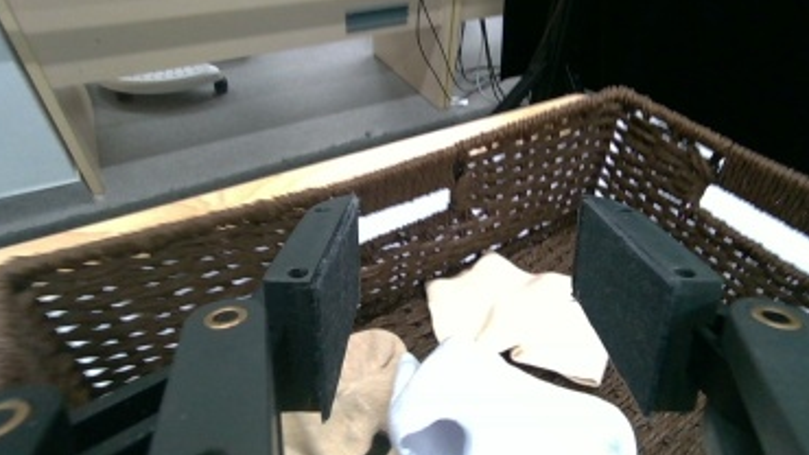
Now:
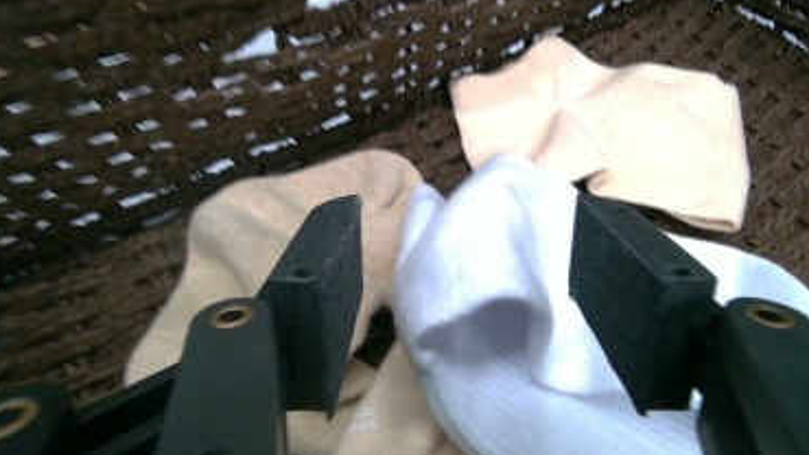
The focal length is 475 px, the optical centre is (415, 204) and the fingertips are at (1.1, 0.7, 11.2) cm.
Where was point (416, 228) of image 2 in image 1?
[402, 381]
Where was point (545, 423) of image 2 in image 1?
out of view
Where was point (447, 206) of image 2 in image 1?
[421, 366]
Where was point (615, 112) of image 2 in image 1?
[529, 306]
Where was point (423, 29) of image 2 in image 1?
[409, 255]
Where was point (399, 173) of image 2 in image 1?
[391, 344]
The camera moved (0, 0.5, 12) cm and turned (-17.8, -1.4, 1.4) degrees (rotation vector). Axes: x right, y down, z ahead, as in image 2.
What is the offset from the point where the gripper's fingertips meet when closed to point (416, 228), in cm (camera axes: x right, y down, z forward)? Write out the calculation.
Match in image 1: (402, 381)
Lens distortion: small
With the camera's turn undone = (402, 381) rotated by (17.8, 1.4, -1.4) degrees = (416, 226)
Parallax in y = 226 − 228 = -2 px, too small to triangulate
Estimated depth ≈ 15.1 cm
Right of the camera = (x − centre x) × depth ÷ focal length = (416 − 415) × 15.1 ÷ 475 = 0.0 cm
Down from the camera = (y − centre y) × depth ÷ focal length = (228 − 204) × 15.1 ÷ 475 = 0.8 cm
From the fingertips = (right, down, depth) − fingertips = (0.0, 0.8, 15.1) − (1.1, 0.7, 11.2) = (-1.1, 0.1, 3.9) cm
Between the fingers? no
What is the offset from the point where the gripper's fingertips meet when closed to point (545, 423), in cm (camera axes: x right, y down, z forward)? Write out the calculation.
Match in image 1: out of view, so can't triangulate
Estimated depth ≈ 12.0 cm
Right of the camera = (x − centre x) × depth ÷ focal length = (545 − 415) × 12.0 ÷ 475 = 3.3 cm
Down from the camera = (y − centre y) × depth ÷ focal length = (423 − 204) × 12.0 ÷ 475 = 5.5 cm
From the fingertips = (right, down, depth) − fingertips = (3.3, 5.5, 12.0) − (1.1, 0.7, 11.2) = (2.2, 4.8, 0.8) cm
Between the fingers? no
